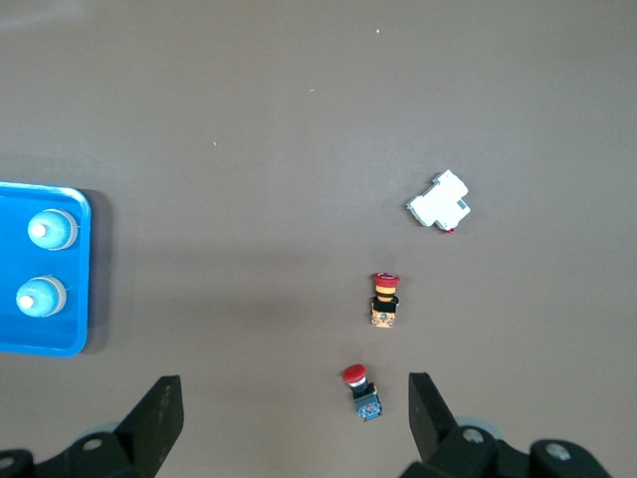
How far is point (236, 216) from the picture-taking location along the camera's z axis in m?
0.594

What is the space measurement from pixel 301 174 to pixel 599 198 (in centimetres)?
44.7

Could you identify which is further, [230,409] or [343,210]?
[230,409]

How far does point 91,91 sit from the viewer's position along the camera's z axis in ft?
1.917

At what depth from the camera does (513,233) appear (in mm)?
579

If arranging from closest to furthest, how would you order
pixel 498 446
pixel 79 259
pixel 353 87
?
pixel 498 446 < pixel 353 87 < pixel 79 259

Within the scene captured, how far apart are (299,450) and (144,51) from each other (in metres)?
0.671

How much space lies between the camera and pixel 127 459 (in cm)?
9.7

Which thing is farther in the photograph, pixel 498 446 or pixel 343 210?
pixel 343 210

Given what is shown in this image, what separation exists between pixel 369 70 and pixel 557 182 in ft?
1.068

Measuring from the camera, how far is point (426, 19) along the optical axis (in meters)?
0.555

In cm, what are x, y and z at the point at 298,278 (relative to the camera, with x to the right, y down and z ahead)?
(-3.5, 5.8, 59.9)

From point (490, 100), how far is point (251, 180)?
0.374 meters

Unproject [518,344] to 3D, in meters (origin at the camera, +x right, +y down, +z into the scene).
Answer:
(0.306, 0.161, 0.594)

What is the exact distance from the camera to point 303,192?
0.586m

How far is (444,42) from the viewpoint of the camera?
557mm

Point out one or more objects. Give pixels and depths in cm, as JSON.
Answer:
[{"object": "tray", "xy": [41, 340], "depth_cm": 62.1}]

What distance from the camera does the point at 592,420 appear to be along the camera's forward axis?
60.0 centimetres
